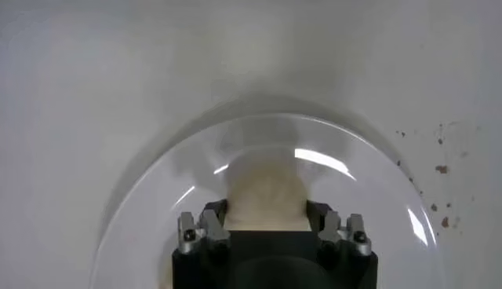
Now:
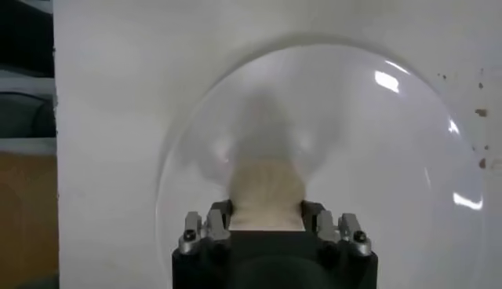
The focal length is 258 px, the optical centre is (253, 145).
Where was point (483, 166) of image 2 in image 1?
[446, 225]
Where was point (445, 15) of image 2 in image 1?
[401, 70]
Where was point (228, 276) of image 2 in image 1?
on the gripper
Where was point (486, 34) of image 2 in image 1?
[442, 89]
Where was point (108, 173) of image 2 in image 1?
[45, 251]
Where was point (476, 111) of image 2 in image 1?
[436, 167]
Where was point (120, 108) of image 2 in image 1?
[58, 180]
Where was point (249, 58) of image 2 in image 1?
[197, 122]
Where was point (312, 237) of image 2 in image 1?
on the gripper
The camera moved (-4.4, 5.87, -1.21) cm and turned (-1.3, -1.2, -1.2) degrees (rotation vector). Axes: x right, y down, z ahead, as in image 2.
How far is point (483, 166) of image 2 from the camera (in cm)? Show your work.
In image 1: (446, 225)
Lens distortion: small
With the camera's turn undone = (446, 225) rotated by (1.3, 1.2, 1.2) degrees = (451, 224)
Disparity in y = 224 - 166 = 58 px
Pixels from centre = 224 - 145 = 79 px
Depth = (focal length · move down - pixels from centre · move ahead) / disparity = (258 · 5.87 - 79 · (-1.21)) / 58 = (1514.46 - (-95.59)) / 58 = 1610.05 / 58 = 27.8 cm
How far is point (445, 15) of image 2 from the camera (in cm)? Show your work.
In image 1: (401, 70)
Lens distortion: small
With the camera's turn undone = (401, 70) rotated by (1.3, 1.2, 1.2) degrees = (411, 66)
Disparity in y = 66 - 15 = 51 px
Pixels from centre = 66 - 145 = -79 px
Depth = (focal length · move down - pixels from centre · move ahead) / disparity = (258 · 5.87 - (-79) · (-1.21)) / 51 = (1514.46 - 95.59) / 51 = 1418.87 / 51 = 27.8 cm
